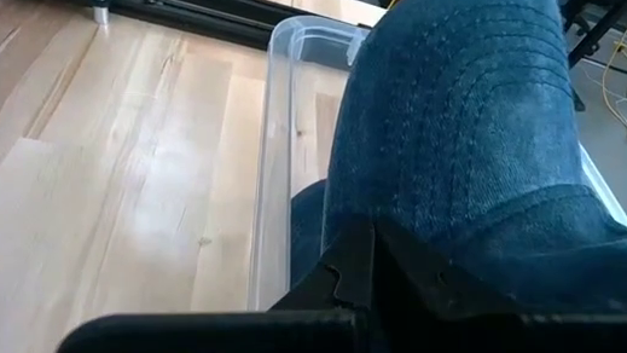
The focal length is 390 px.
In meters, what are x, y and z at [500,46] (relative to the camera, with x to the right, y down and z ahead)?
(0.060, -0.041, 0.119)

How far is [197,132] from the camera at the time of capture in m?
0.336

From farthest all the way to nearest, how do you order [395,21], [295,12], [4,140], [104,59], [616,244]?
[295,12], [104,59], [4,140], [395,21], [616,244]

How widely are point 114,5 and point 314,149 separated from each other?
24.3 centimetres

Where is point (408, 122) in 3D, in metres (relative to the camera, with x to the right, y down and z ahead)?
(0.029, -0.016, 0.116)

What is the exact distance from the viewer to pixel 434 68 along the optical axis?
0.384ft

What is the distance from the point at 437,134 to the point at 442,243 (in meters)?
0.032

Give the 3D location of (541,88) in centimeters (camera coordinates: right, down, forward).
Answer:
(7.4, -2.8, 12.0)

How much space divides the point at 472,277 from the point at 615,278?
54mm

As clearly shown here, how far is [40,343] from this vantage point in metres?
0.219

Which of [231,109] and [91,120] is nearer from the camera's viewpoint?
[91,120]

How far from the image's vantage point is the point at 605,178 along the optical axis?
81.04 inches

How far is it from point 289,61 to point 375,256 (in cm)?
14.4

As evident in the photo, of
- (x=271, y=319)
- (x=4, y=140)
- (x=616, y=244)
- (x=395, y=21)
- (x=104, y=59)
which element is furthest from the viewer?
(x=104, y=59)

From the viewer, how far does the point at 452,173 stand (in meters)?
0.112

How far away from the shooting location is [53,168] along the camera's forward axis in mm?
280

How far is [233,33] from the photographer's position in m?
0.420

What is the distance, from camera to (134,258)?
0.849 ft

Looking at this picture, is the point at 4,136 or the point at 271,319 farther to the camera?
the point at 4,136

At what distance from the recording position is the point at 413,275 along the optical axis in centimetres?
7.0

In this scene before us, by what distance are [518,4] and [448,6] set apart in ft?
0.086

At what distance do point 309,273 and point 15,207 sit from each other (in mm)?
263

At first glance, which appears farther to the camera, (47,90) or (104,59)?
(104,59)
